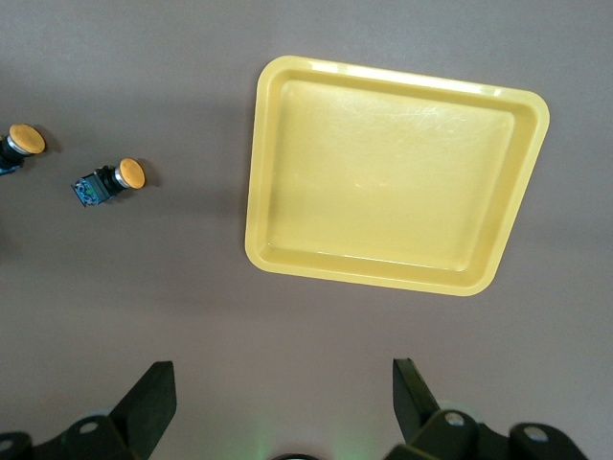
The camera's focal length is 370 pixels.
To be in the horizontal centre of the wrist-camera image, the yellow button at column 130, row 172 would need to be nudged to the right.
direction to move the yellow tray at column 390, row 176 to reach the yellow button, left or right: left
